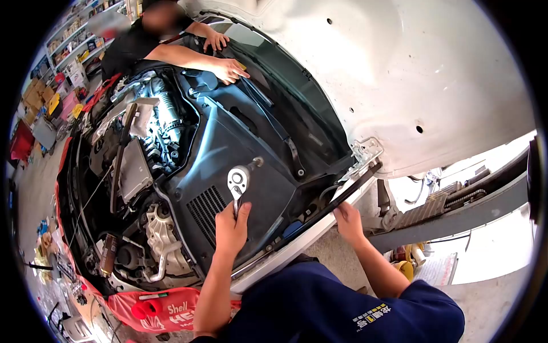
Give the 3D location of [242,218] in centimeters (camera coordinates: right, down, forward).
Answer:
(-6.1, 7.6, 33.8)

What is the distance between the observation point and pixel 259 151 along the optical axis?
58.2 centimetres

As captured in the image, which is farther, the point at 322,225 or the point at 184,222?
the point at 322,225

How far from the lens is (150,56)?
533 millimetres

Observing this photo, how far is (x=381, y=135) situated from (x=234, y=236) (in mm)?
350

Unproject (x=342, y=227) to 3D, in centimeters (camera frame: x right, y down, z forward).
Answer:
(17.4, 11.8, 40.7)

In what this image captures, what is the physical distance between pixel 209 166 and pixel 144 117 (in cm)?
34.1

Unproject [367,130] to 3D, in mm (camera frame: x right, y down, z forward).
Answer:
(205, -109, 331)

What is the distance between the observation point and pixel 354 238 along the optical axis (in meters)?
0.39

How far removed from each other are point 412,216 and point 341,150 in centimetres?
116.5

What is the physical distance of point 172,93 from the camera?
715mm

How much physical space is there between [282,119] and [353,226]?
0.94 m

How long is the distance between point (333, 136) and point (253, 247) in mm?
542

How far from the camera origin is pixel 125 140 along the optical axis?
47.5 centimetres

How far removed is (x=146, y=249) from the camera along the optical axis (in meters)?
0.56

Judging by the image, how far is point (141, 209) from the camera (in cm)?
50.5

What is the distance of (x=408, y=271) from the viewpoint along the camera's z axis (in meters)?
1.40

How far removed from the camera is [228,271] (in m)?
0.32

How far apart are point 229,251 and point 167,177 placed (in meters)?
0.37
